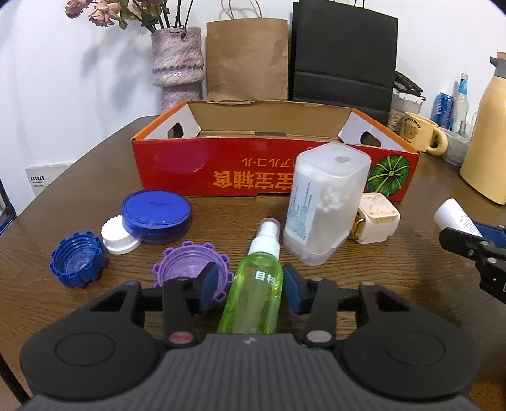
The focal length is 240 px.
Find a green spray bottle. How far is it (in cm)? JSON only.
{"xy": [254, 295], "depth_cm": 12.0}
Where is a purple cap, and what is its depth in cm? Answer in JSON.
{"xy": [189, 269], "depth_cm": 15.2}
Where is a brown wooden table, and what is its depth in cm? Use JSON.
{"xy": [390, 268], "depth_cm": 17.7}
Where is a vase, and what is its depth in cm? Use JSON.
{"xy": [176, 63], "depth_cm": 43.8}
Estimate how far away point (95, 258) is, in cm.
15.4
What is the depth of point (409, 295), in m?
0.152
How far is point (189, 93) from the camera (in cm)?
51.1
